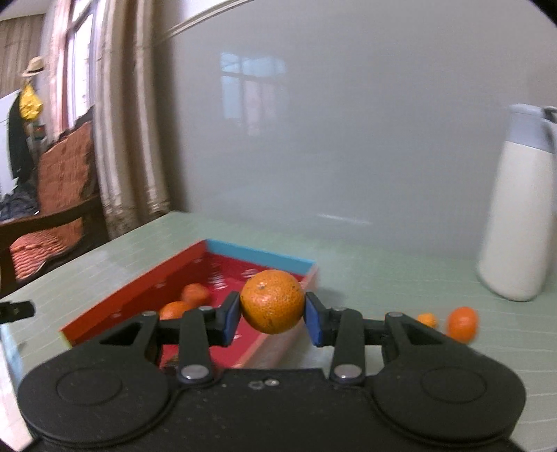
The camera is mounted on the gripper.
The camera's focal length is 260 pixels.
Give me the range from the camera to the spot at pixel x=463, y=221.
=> approximately 34.8 cm
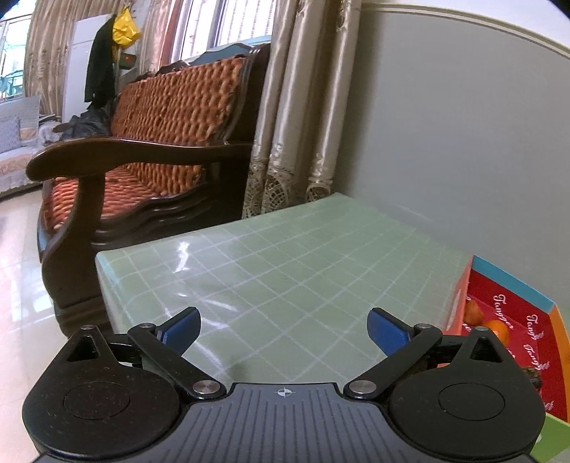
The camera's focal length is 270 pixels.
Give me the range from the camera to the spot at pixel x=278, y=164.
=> approximately 58.8 cm
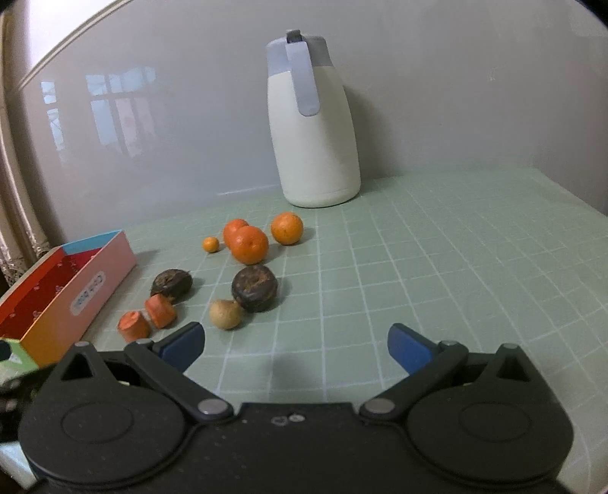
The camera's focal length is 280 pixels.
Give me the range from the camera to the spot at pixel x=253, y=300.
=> approximately 23.2 cm
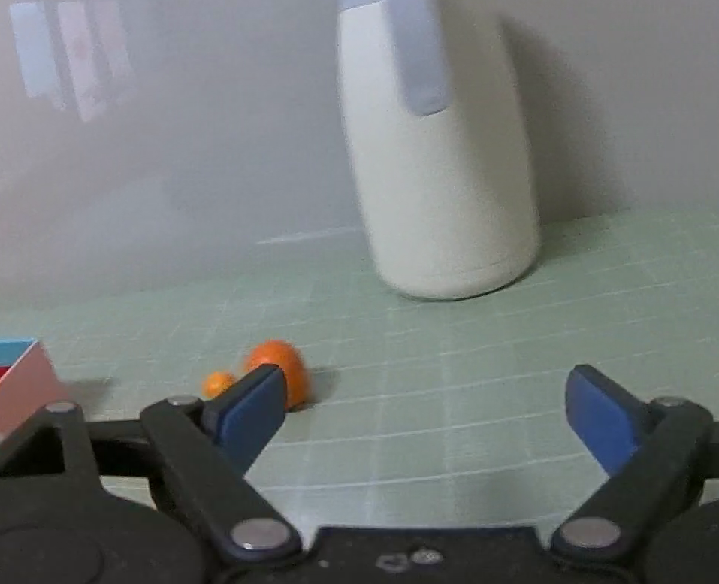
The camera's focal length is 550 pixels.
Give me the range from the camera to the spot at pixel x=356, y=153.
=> approximately 37.9 cm
